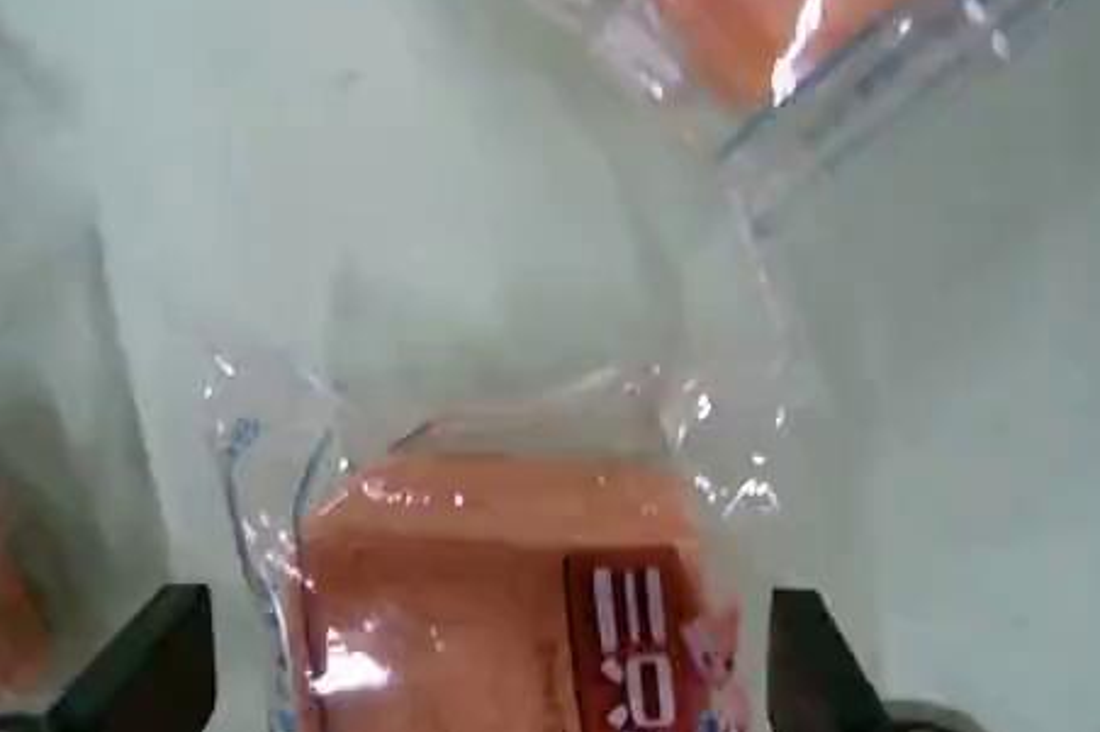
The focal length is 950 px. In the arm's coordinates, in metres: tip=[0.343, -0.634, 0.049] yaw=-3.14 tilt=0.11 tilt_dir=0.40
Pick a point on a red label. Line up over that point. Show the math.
Red label: at (643, 694)
Where the gripper would land: (496, 601)
Offset right in the image: about 0.025 m
Offset up in the image: about -0.012 m
Image right, in the arm's axes = (cos(yaw), sin(yaw)) = (cos(-3.14), sin(-3.14)) = (-1.000, -0.002)
Image up, in the arm's axes = (-sin(yaw), cos(yaw)) = (0.002, -1.000)
Move = offset right * image right + offset up * image up = 0.025 * (-1.000, -0.002) + (-0.012) * (0.002, -1.000) = (-0.025, 0.012) m
New position = tip + move = (0.343, -0.634) + (-0.025, 0.012) = (0.318, -0.622) m
Distance to move = sqrt((-0.025)^2 + 0.012^2) = 0.028 m
Lined up before moving (within 0.02 m)? 0.028 >= 0.02, so no
